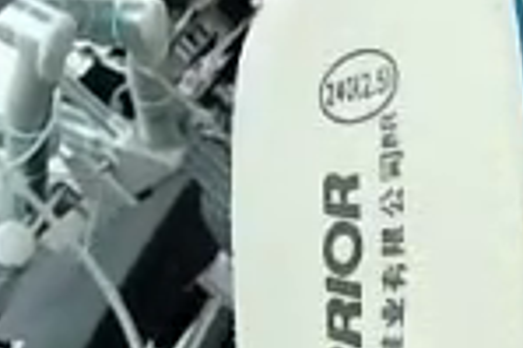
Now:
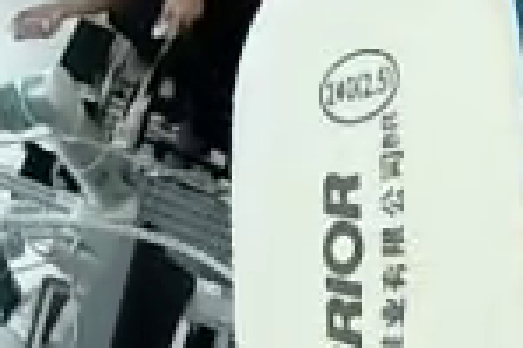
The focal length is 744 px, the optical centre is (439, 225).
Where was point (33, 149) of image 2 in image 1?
[101, 63]
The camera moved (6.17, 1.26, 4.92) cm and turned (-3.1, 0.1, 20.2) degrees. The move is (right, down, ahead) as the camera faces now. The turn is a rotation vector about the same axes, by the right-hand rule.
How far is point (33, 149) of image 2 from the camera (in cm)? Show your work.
Match in image 1: (101, 63)
Lens distortion: too large to triangulate
Depth ≈ 179.6 cm
